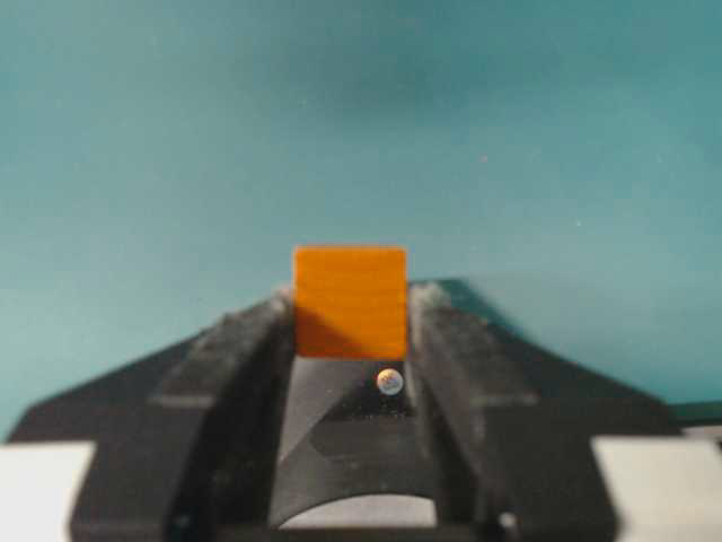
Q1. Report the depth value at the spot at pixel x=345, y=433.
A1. 28.6 centimeters.

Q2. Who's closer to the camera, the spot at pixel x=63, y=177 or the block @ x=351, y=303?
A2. It's the block @ x=351, y=303.

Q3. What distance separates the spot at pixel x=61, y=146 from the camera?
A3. Close to 31.3 centimeters.

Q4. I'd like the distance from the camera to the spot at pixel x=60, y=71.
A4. About 31.1 centimeters.

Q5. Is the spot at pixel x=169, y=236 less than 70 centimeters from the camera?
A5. yes

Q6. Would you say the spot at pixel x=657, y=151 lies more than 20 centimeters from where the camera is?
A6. yes

